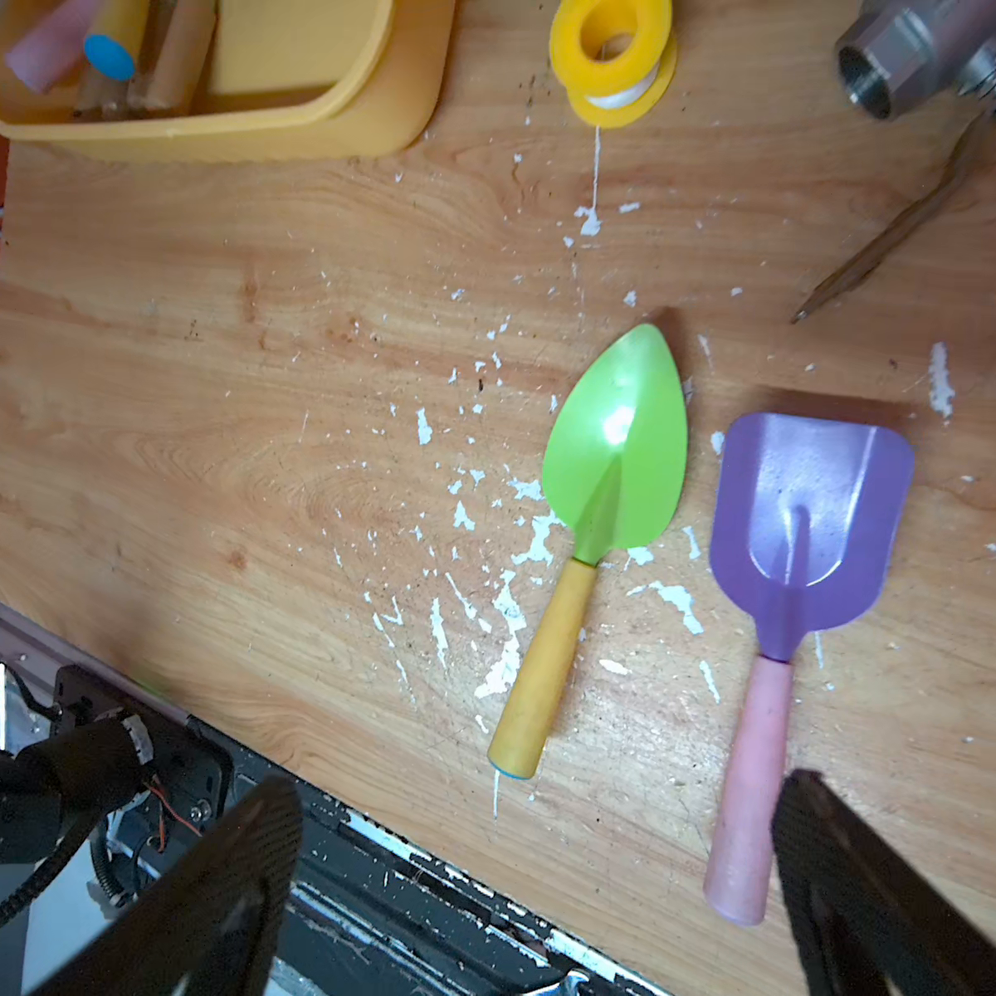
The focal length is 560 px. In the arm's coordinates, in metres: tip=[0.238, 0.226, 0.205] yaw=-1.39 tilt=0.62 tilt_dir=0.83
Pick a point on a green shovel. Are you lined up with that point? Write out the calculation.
Green shovel: pixel (619, 437)
Spot straight below the gripper: (700, 607)
Error right in the picture ≈ -0.038 m
Error up in the picture ≈ 0.078 m
Picture right, in the arm's axes = (cos(yaw), sin(yaw)) = (cos(-1.39), sin(-1.39)) = (0.180, -0.984)
Picture up, in the arm's axes = (-sin(yaw), cos(yaw)) = (0.984, 0.180)
Move = error right × picture right + error up × picture up = -0.038 × (0.180, -0.984) + 0.078 × (0.984, 0.180) = (0.070, 0.051) m
Target = tip + move = (0.238, 0.226) + (0.070, 0.051) = (0.308, 0.277) m
Length of the move = √(0.070² + 0.051²) = 0.087 m
Lined up (within 0.02 m)? 0.087 ≥ 0.02, so no
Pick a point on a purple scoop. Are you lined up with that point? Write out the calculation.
Purple scoop: pixel (813, 489)
Spot straight below the gripper: (700, 607)
Error right in the picture ≈ 0.049 m
Error up in the picture ≈ 0.053 m
Picture right, in the arm's axes = (cos(yaw), sin(yaw)) = (cos(-1.39), sin(-1.39)) = (0.180, -0.984)
Picture up, in the arm's axes = (-sin(yaw), cos(yaw)) = (0.984, 0.180)
Move = error right × picture right + error up × picture up = 0.049 × (0.180, -0.984) + 0.053 × (0.984, 0.180) = (0.061, -0.039) m
Target = tip + move = (0.238, 0.226) + (0.061, -0.039) = (0.299, 0.187) m
Length of the move = √(0.061² + (-0.039)²) = 0.072 m
Lined up (within 0.02 m)? 0.072 ≥ 0.02, so no
